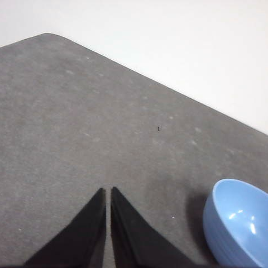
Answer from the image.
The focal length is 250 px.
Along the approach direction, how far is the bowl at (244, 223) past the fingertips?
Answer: 6.4 inches.
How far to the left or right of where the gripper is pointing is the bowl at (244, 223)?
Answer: 6.9 inches to the right.
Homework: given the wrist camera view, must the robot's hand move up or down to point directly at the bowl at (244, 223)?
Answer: Down.
